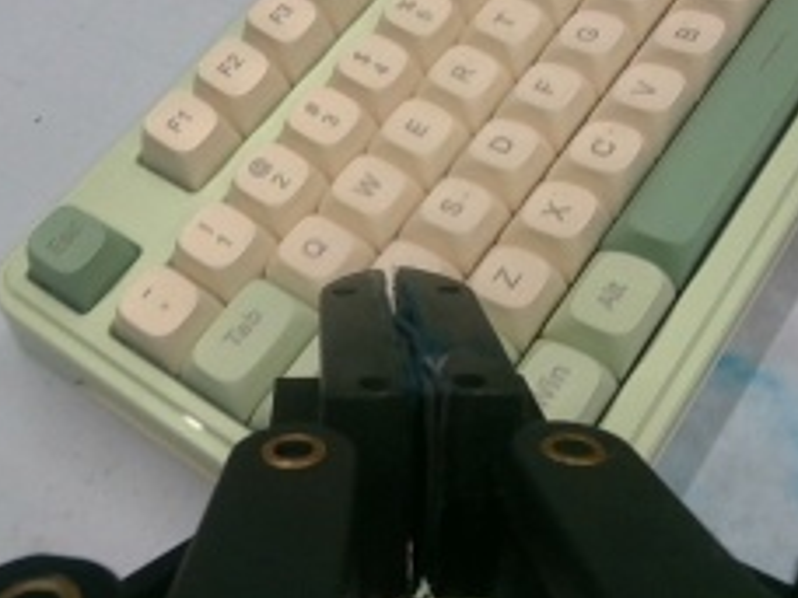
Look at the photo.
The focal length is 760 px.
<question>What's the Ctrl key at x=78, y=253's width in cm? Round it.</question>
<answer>2</answer>
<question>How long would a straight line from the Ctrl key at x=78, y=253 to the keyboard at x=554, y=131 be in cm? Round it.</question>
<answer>11</answer>
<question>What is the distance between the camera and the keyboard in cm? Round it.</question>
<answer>17</answer>
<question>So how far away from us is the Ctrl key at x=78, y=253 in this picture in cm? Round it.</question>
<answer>16</answer>
